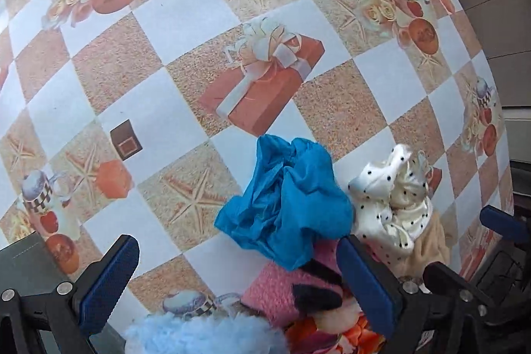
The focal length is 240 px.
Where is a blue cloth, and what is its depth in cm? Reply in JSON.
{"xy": [288, 199], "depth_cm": 10.8}
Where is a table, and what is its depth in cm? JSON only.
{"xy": [181, 22], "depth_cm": 15.1}
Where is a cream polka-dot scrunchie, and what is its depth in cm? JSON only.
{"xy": [395, 199], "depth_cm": 12.6}
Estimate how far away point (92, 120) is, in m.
0.16
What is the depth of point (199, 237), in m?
0.17
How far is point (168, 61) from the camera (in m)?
0.15
